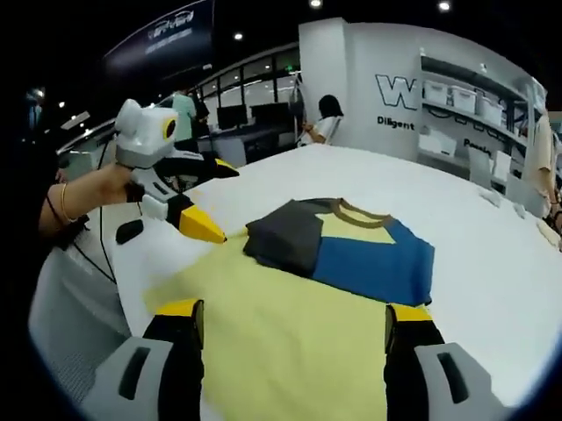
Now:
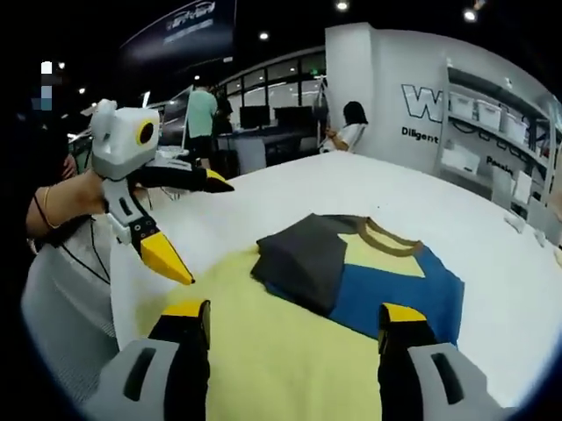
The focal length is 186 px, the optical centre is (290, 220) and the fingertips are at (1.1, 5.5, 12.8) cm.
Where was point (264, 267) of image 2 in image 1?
[254, 244]
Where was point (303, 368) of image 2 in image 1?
[294, 321]
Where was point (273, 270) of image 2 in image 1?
[261, 247]
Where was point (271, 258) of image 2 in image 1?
[259, 237]
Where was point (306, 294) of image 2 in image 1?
[291, 262]
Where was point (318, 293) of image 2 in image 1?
[301, 261]
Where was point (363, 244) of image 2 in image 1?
[338, 220]
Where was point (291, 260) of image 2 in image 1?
[276, 237]
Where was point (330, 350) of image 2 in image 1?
[315, 304]
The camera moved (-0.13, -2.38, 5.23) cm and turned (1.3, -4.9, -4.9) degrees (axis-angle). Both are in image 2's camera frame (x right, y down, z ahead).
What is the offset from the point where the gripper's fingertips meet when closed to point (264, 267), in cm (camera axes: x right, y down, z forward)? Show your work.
In image 1: (254, 244)
Lens distortion: small
Without the rotation = (254, 244) rotated by (-1.3, 4.9, 4.9) degrees = (268, 245)
Parallax in y = 245 - 267 = -22 px
Pixels from centre = 245 - 220 = 25 px
Depth = (focal length * move down - pixels from centre * move ahead) / parallax = (186 * (-2.38) - 25 * 5.23) / (-22) = (-442.68 - 130.75) / (-22) = -573.43 / (-22) = 26.1 cm
Right of the camera: about -3.8 cm
Down from the camera: about 6.8 cm
Offset = (right, down, depth) - fingertips = (-3.8, 6.8, 26.1) - (1.1, 5.5, 12.8) = (-4.9, 1.3, 13.3) cm
If I closed now, would that point be between the fingertips? no
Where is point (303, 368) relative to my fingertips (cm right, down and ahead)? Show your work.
In image 1: (294, 321)
Lens distortion: too large to triangulate
Depth by eye: about 14.4 cm
Right of the camera: about 1.3 cm
Down from the camera: about 15.1 cm
Offset = (right, down, depth) - fingertips = (1.3, 15.1, 14.4) - (1.1, 5.5, 12.8) = (0.2, 9.6, 1.6) cm
If I closed now, would that point be between the fingertips? no
